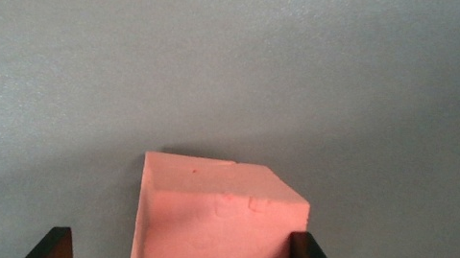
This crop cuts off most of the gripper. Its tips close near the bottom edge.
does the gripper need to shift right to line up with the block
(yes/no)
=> Yes
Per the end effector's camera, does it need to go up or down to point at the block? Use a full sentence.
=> To aim directly at the block, the end effector must shift, in its own camera frame, up.
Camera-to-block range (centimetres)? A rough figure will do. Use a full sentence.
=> In camera coordinates, the block has a depth of 14 centimeters.
